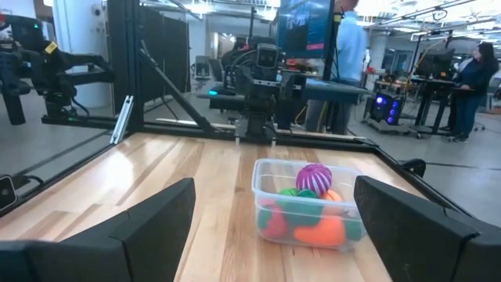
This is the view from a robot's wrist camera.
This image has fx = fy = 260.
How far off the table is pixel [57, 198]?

Approximately 0 mm

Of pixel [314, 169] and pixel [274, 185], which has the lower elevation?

Pixel [274, 185]

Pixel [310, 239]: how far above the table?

Approximately 18 mm

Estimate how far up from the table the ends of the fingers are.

Approximately 200 mm

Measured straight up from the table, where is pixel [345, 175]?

Approximately 76 mm

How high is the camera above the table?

Approximately 254 mm

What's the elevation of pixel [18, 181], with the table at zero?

Approximately 37 mm

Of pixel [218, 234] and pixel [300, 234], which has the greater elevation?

Pixel [300, 234]

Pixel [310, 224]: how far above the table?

Approximately 45 mm

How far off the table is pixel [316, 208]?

Approximately 74 mm

